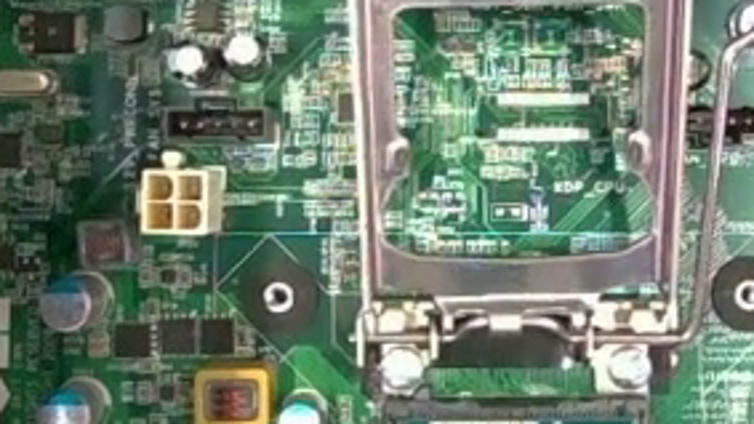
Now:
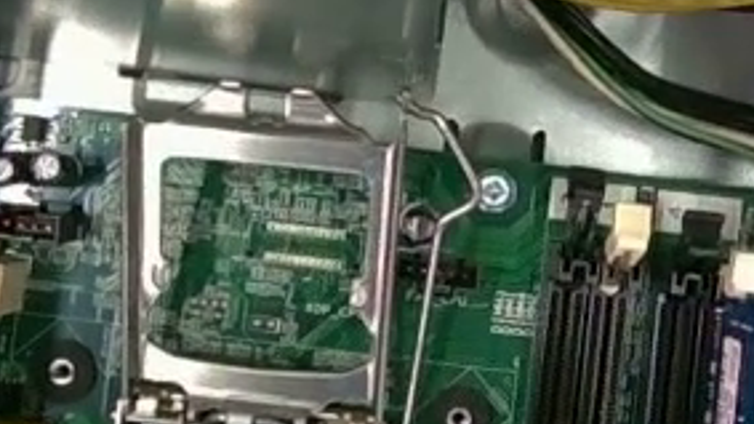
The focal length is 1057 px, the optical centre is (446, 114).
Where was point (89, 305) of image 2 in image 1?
[300, 216]
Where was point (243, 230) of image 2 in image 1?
[470, 107]
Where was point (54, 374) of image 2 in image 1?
[270, 301]
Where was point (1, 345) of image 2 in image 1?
[202, 275]
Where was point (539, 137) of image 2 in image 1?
out of view
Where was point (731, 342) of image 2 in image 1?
out of view
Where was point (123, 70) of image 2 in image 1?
out of view
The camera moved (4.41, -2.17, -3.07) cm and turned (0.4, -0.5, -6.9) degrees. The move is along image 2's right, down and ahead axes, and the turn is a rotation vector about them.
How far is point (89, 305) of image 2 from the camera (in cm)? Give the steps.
Same point in image 1: (300, 216)
Lens distortion: small
Without the rotation = (300, 216) rotated by (-0.4, 0.5, 6.9) degrees = (298, 206)
Parallax in x = 298 - 89 = 209 px
Pixels from centre = 298 - 446 = -148 px
Depth = (focal length * move right - pixels from centre * move ahead) / parallax = (1057 * 4.41 - (-148) * (-3.07)) / 209 = (4661.37 - 454.36) / 209 = 4207.01 / 209 = 20.1 cm
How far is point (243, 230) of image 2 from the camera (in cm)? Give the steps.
Same point in image 1: (470, 107)
Lens distortion: small
Without the rotation = (470, 107) rotated by (-0.4, 0.5, 6.9) degrees = (479, 118)
Parallax in x = 479 - 243 = 236 px
Pixels from centre = 479 - 446 = 33 px
Depth = (focal length * move right - pixels from centre * move ahead) / parallax = (1057 * 4.41 - 33 * (-3.07)) / 236 = (4661.37 - (-101.31)) / 236 = 4762.68 / 236 = 20.2 cm
